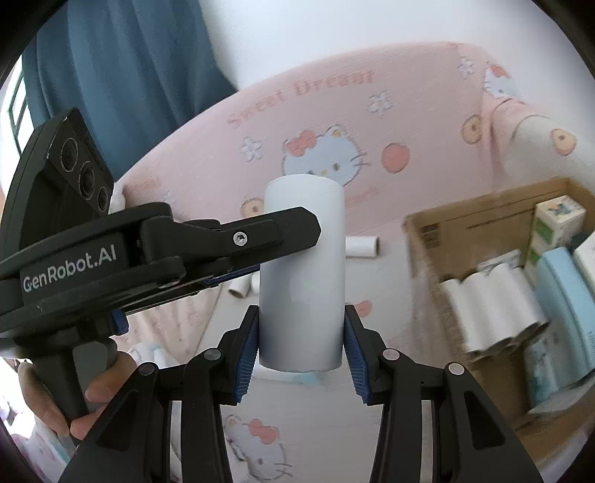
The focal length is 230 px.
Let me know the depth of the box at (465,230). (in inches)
7.8

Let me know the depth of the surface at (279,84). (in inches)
15.1

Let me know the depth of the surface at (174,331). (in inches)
16.0

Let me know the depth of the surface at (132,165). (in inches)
23.2

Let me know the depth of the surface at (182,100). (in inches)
18.4

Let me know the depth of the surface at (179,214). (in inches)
23.2

